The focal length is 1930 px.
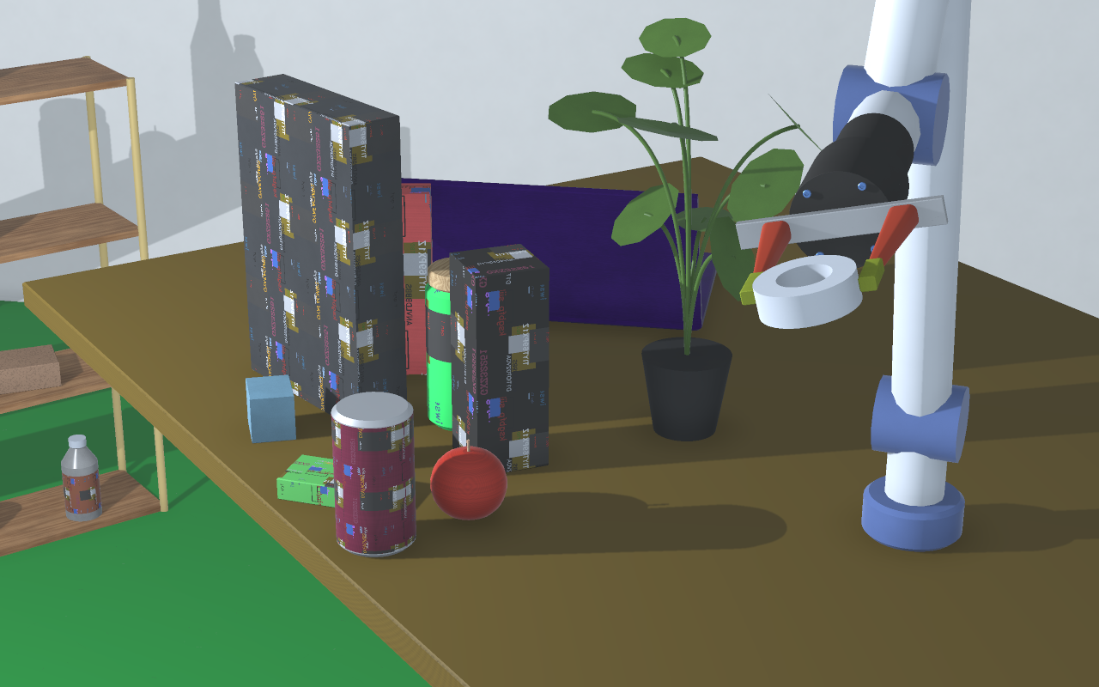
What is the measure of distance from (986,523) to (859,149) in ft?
1.81

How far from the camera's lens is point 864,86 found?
4.342 feet

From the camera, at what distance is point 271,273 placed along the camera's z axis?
186.4cm

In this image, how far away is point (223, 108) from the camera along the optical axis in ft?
13.69

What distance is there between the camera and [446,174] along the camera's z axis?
4145 millimetres

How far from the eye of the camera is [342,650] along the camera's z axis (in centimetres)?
301.7

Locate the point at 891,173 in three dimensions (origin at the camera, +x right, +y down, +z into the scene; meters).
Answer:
(0.210, -0.104, 1.186)

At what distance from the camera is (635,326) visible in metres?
2.06

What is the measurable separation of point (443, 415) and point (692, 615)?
39.6 cm

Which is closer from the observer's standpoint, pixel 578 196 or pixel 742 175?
pixel 742 175

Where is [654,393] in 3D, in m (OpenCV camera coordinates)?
(0.097, 0.046, 1.780)

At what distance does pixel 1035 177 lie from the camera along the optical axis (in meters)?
3.94

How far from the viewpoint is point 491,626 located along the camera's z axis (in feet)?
4.84

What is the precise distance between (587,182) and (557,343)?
566 millimetres

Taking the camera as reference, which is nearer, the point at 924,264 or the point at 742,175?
the point at 924,264

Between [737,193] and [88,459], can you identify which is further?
[88,459]

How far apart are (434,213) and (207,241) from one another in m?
2.43
